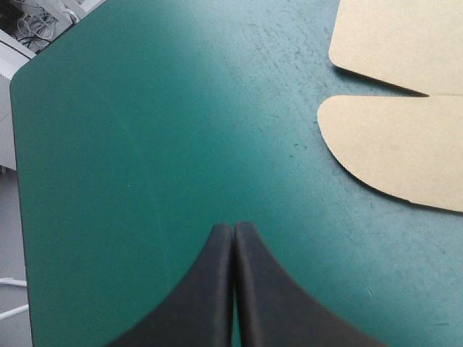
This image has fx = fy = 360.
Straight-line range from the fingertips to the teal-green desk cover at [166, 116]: 36 cm.
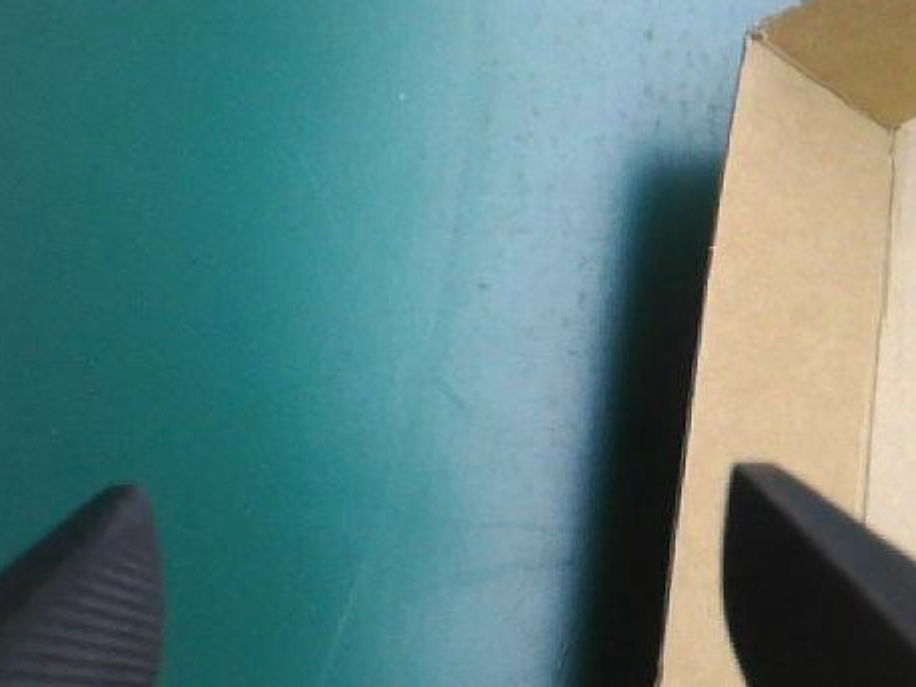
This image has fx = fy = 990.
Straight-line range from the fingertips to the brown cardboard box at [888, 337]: 29 cm.
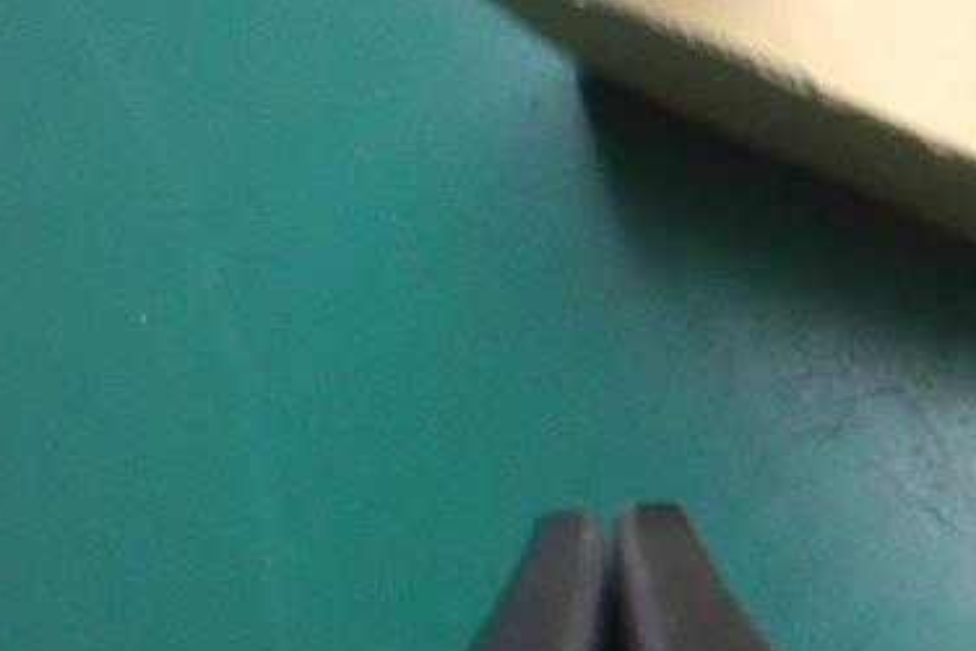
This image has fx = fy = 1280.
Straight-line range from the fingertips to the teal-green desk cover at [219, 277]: 33 cm.
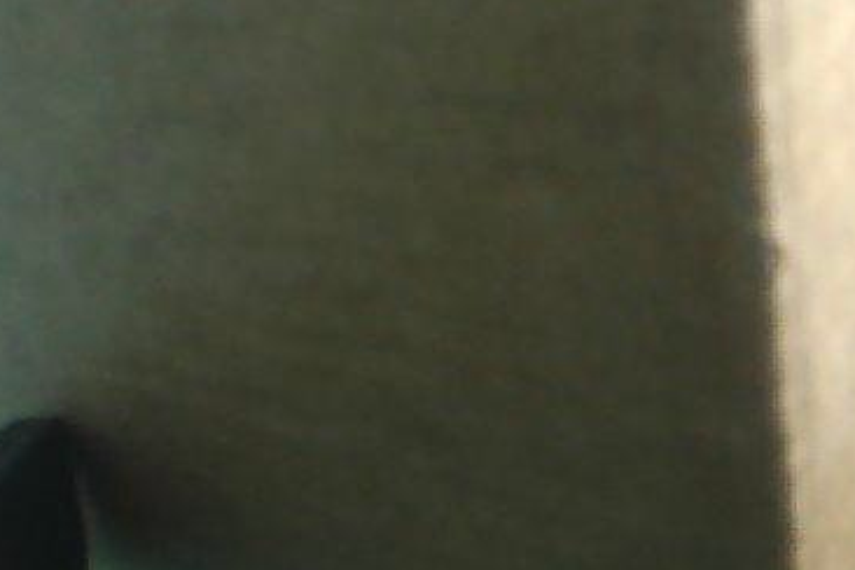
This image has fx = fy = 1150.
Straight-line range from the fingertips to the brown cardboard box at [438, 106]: 6 cm.
